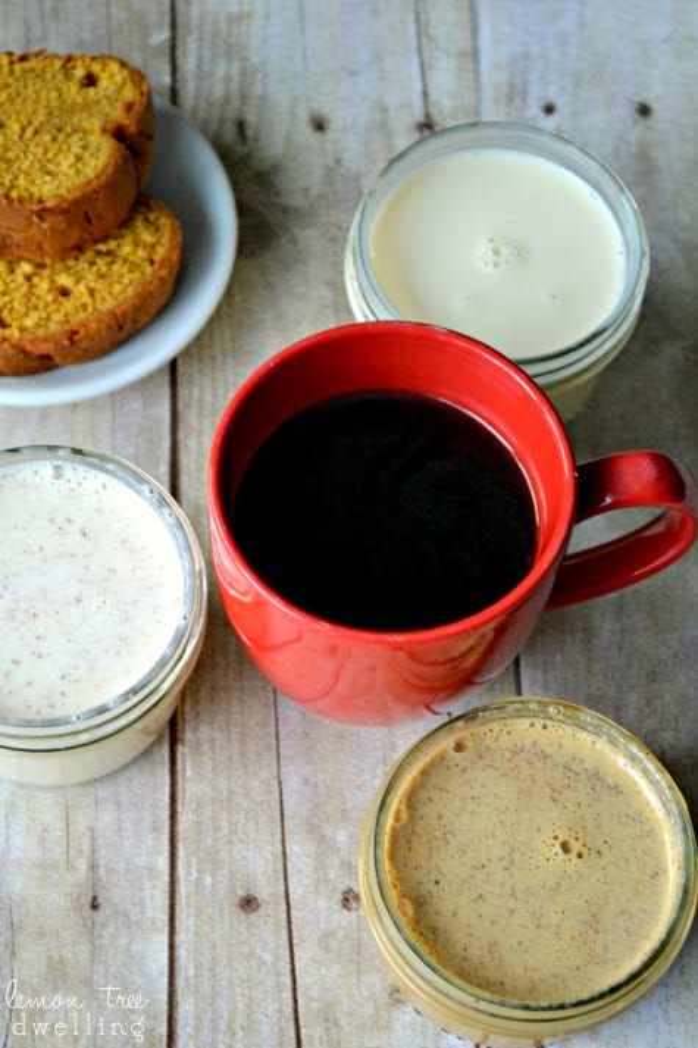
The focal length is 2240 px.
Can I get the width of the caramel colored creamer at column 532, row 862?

The caramel colored creamer at column 532, row 862: about 3.1 in.

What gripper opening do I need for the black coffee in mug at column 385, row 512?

Something like 3.1 in.

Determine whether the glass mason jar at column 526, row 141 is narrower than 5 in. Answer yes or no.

yes

